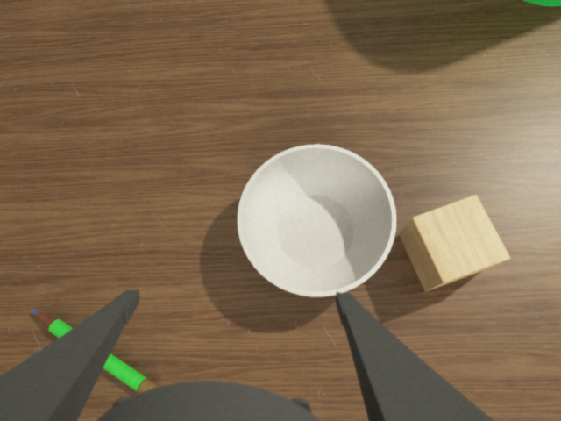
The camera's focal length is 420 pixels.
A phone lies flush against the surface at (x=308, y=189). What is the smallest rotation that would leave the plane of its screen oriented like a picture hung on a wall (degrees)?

53

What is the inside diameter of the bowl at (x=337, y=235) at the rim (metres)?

0.083

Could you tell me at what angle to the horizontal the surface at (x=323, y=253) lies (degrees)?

0

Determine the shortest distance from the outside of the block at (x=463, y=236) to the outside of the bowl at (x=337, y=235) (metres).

0.008

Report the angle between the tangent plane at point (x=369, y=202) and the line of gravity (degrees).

35

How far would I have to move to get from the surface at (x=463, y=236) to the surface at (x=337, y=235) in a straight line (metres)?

0.073

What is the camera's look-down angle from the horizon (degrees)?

72

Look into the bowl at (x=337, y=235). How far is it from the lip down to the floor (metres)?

0.032

